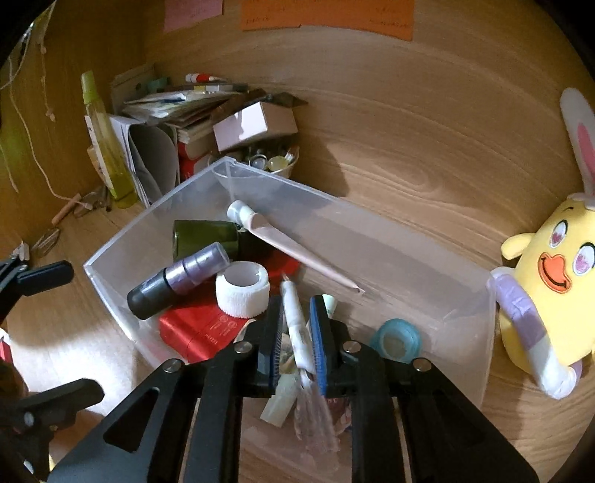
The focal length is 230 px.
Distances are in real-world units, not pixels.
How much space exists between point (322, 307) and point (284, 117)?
22.0 cm

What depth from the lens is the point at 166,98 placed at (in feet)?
0.632

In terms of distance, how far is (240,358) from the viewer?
71mm

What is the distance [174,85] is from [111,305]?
1.279ft

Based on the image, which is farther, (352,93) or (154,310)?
(352,93)

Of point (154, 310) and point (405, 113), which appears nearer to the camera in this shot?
point (154, 310)

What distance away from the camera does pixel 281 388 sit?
131 mm

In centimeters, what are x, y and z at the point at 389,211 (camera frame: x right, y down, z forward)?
(12.3, -4.5, 27.3)

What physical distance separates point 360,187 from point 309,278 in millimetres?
142

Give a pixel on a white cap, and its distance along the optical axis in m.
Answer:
(235, 210), 0.209 m

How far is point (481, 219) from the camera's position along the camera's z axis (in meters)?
0.204

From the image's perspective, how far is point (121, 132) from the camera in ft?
0.603

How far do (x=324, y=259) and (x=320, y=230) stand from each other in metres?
0.035

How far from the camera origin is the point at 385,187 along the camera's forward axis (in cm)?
25.6

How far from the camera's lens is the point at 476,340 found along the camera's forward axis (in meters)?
0.158

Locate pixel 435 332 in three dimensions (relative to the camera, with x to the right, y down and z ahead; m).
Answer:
(0.130, 0.078, 0.170)

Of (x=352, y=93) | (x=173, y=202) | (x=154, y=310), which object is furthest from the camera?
(x=352, y=93)

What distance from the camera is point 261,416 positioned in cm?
11.9
